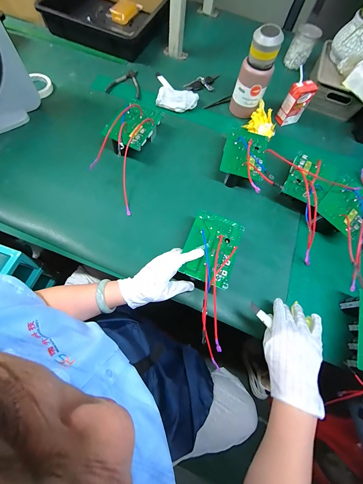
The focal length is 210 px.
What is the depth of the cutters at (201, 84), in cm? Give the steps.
Edge pixels: (183, 88), (219, 76)
True size across the line of sight ≈ 13.0 cm
Size in pixels = √((219 − 183)² + (88 − 76)²) = 38 px
Depth = focal length × true size / size in pixels = 210 × 13.0 / 38 = 71.8 cm
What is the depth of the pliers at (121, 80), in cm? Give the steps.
Edge pixels: (104, 90), (140, 90)
True size across the line of sight ≈ 11.9 cm
Size in pixels = 140 − 104 = 36 px
Depth = focal length × true size / size in pixels = 210 × 11.9 / 36 = 69.4 cm
